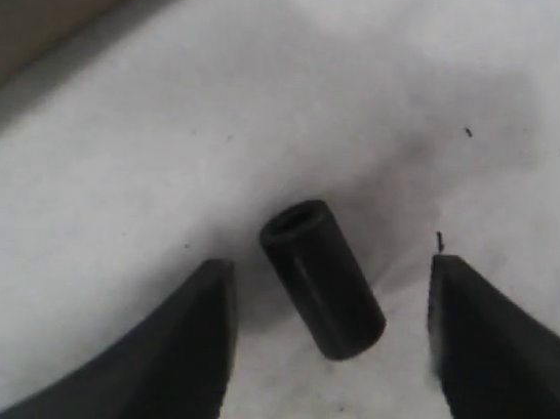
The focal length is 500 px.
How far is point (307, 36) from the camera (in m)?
0.13
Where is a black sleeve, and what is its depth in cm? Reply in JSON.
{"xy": [322, 280], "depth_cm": 12.0}
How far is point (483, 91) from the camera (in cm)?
14.5
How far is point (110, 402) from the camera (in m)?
0.06
